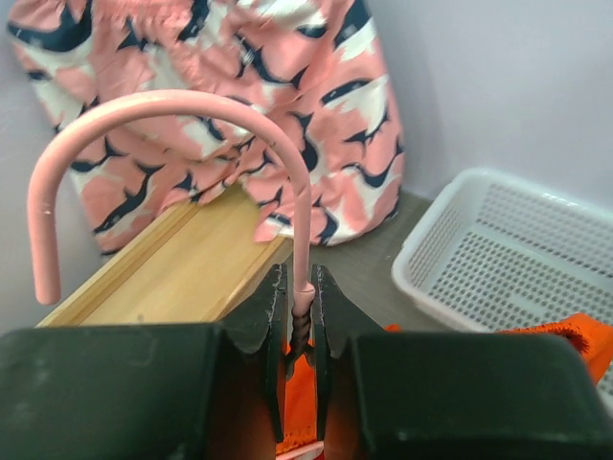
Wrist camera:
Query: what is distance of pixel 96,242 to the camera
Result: 65.5 cm.
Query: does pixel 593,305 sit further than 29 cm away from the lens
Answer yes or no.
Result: Yes.
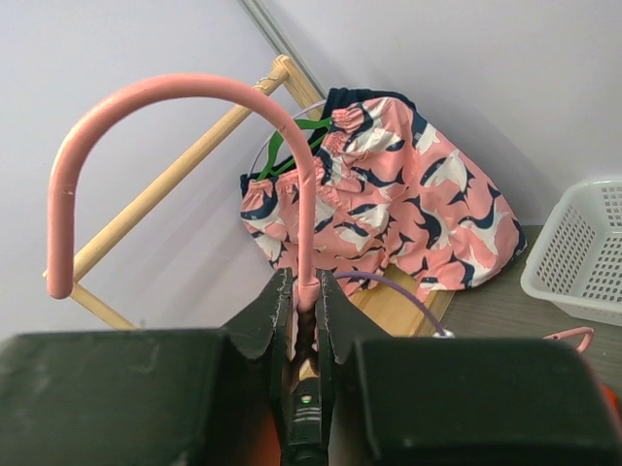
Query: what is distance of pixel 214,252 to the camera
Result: 81.1 cm.
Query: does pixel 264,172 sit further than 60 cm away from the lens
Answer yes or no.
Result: Yes.
